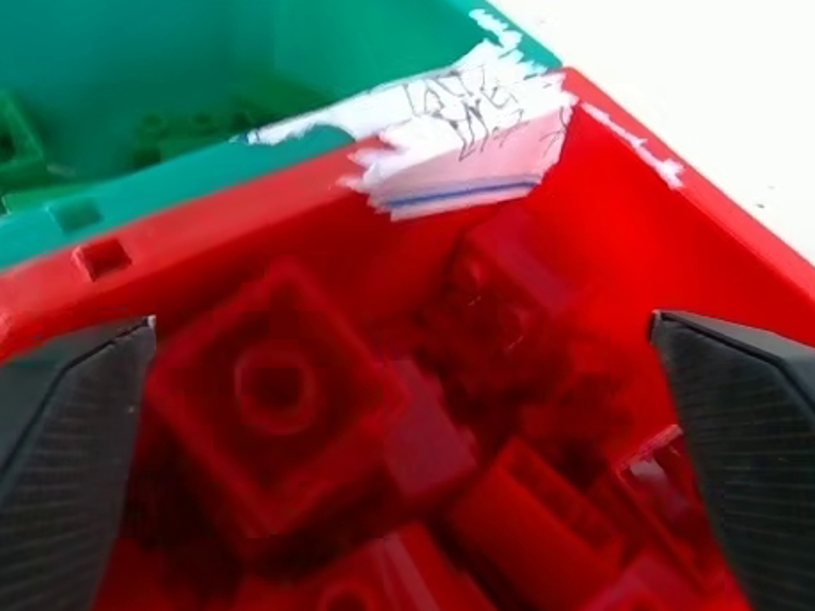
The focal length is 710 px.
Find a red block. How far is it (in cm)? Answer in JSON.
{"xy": [267, 388], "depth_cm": 13.0}
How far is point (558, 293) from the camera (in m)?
0.174
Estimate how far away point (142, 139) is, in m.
0.235
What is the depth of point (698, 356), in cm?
9.2
